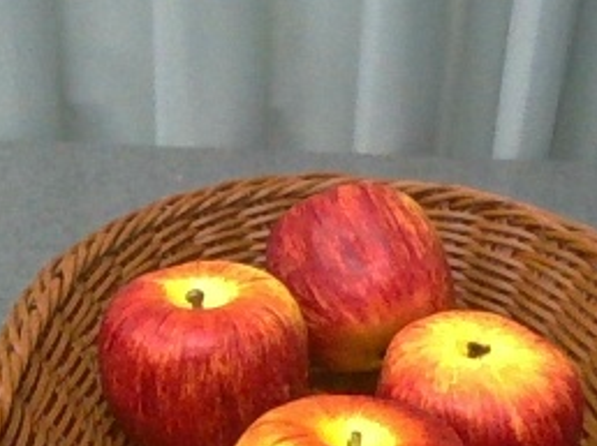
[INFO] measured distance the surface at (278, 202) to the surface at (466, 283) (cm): 9.1
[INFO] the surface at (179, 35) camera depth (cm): 63.4
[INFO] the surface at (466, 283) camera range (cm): 40.7
